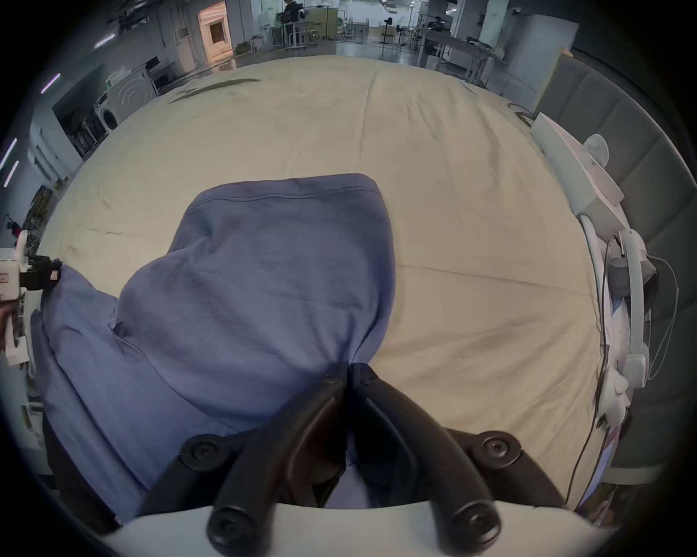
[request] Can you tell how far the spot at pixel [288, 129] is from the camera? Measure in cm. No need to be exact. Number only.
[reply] 18
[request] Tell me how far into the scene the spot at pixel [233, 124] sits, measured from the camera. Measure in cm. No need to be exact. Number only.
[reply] 19
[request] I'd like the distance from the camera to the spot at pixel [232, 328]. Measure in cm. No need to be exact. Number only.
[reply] 11
